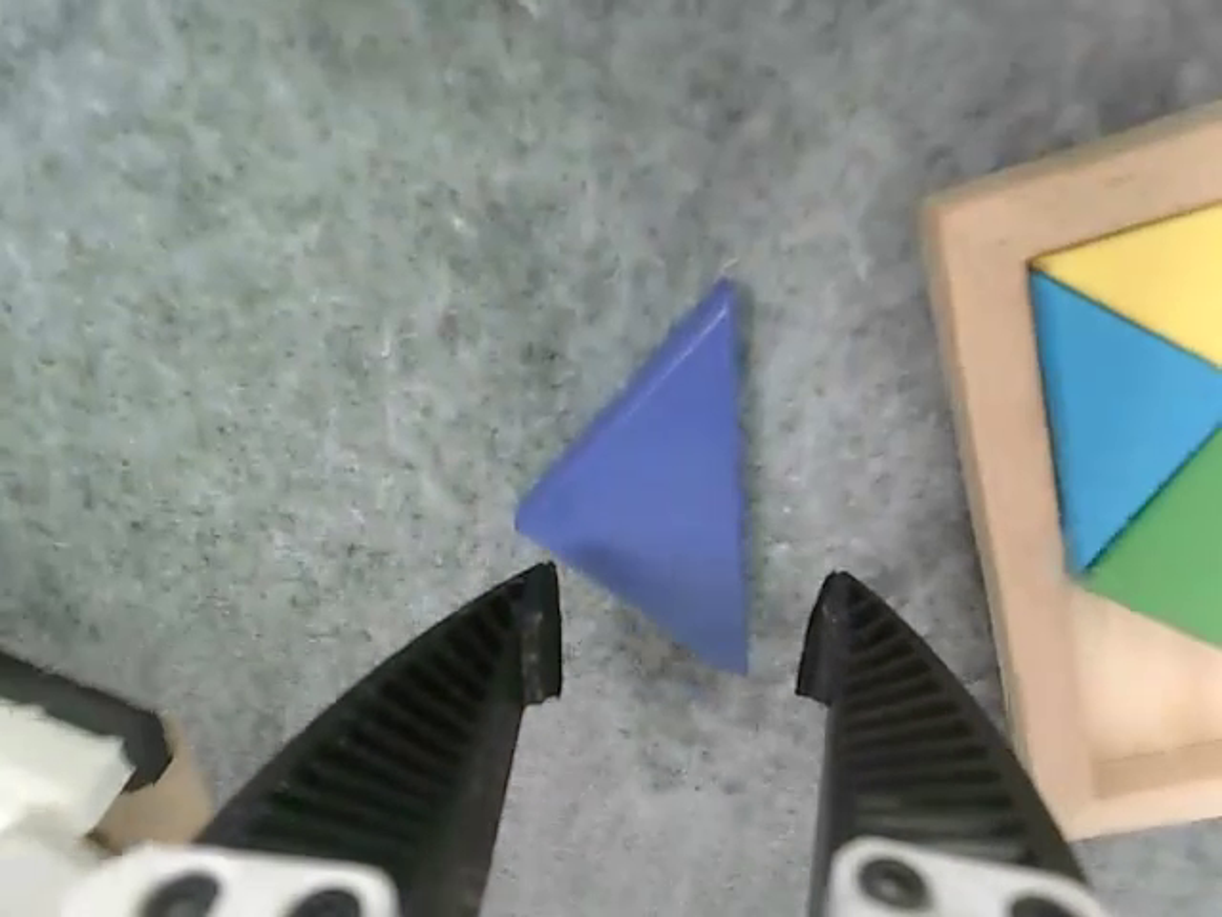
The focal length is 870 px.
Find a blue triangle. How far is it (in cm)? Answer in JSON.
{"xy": [638, 507], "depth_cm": 14.2}
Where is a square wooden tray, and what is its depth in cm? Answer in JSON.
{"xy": [1114, 698], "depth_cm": 15.1}
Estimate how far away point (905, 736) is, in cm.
9.4
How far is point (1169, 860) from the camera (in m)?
0.182
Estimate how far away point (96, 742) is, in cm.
16.5
